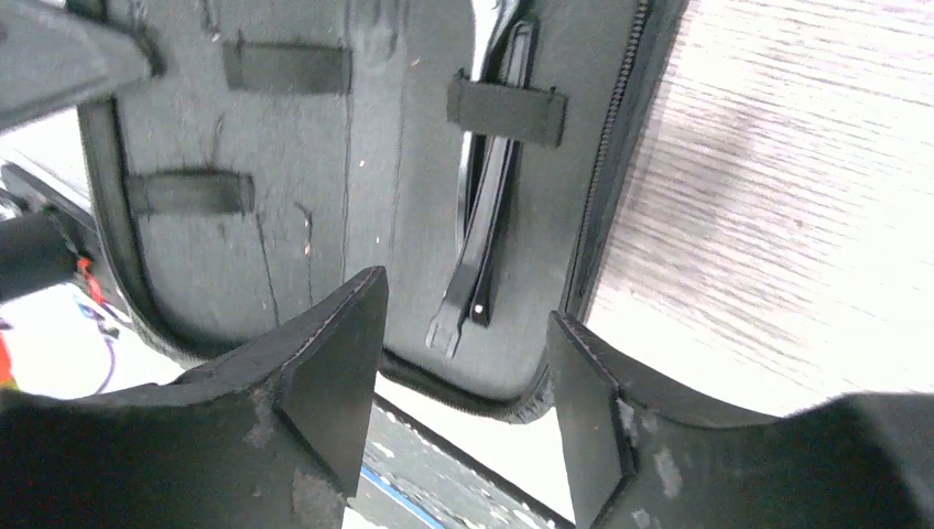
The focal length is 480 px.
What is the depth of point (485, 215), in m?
0.170
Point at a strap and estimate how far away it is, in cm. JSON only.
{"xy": [500, 110], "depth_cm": 15.3}
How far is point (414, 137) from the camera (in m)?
0.172
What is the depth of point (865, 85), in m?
0.117
